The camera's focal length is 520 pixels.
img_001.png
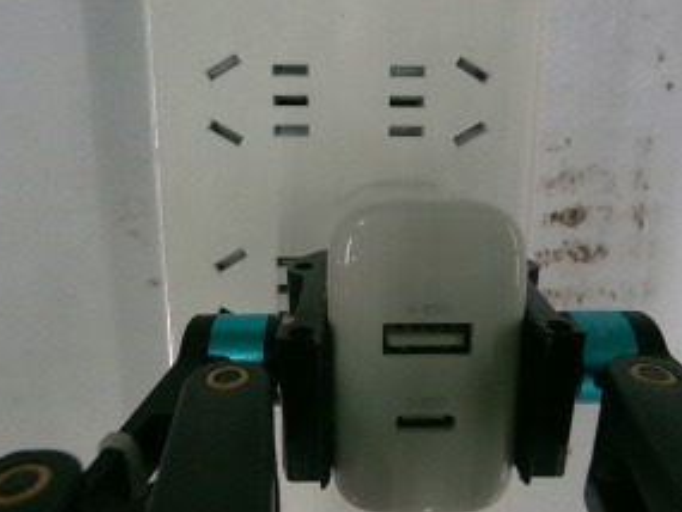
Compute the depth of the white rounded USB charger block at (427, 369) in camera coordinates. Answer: 8.3 cm
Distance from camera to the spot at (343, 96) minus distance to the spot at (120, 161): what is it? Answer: -2.9 cm
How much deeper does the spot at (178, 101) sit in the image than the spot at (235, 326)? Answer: 2.7 cm
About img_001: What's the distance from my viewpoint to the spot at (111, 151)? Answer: 14.2 cm
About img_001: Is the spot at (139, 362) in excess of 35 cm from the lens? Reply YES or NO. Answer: NO
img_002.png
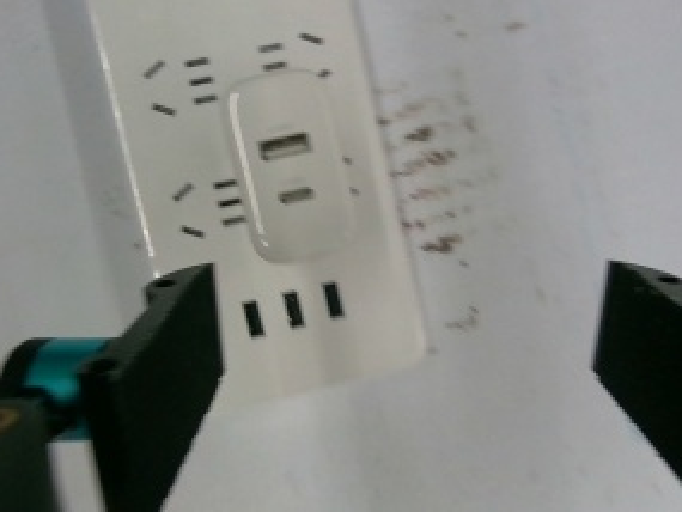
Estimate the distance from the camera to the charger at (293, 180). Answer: 17.9 cm
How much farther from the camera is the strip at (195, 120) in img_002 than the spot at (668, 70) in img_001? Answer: 3.5 cm
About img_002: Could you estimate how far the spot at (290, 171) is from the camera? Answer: 17.9 cm
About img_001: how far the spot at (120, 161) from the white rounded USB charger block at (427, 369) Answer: 10.5 cm
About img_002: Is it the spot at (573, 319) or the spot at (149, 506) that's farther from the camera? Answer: the spot at (573, 319)
